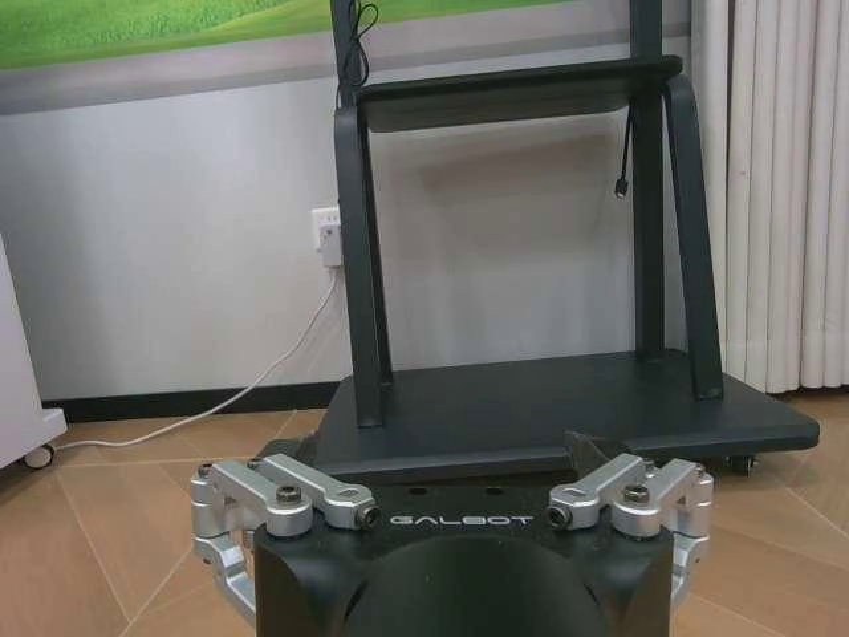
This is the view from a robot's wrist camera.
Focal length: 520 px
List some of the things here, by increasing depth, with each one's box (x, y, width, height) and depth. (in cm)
- black metal TV stand: [316, 0, 502, 482]; 80.7 cm
- white curtain: [692, 0, 157, 393]; 85.9 cm
- black cable: [614, 106, 19, 93]; 91.8 cm
- white power plug: [312, 207, 30, 61]; 107.6 cm

